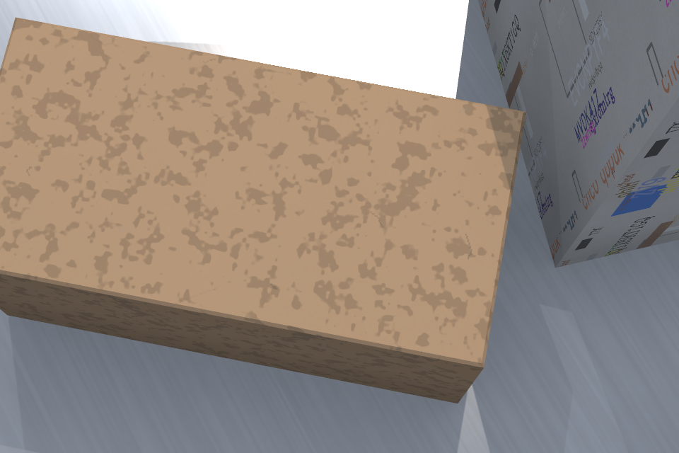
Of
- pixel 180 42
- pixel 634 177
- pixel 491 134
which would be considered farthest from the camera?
pixel 180 42

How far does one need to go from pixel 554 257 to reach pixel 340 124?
8.8 centimetres

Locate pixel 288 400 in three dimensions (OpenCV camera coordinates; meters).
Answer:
(-0.014, 0.049, 0.351)

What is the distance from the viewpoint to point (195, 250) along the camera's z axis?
0.30 m

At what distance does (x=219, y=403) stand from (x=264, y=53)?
0.351 feet

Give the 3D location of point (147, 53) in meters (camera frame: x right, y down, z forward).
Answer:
(-0.048, -0.043, 0.311)

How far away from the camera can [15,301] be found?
1.086 ft

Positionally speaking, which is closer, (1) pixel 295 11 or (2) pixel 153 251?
(2) pixel 153 251

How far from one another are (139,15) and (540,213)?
13.6 centimetres

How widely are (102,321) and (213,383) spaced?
0.04 meters

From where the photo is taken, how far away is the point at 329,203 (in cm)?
30.1

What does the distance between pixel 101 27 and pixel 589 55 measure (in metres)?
0.16

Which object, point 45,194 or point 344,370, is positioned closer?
point 45,194

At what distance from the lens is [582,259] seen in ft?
1.18

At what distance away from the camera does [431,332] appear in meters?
0.29

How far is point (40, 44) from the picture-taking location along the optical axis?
312 millimetres

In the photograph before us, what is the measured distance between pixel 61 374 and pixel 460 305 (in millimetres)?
124

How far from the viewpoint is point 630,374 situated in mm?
354

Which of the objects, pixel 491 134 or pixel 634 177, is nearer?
pixel 634 177

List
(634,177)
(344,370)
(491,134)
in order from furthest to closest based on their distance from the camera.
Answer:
(344,370), (491,134), (634,177)

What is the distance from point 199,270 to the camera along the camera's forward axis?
0.972ft

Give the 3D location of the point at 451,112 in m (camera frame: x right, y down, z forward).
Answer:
(0.028, -0.028, 0.308)

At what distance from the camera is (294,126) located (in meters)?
0.31
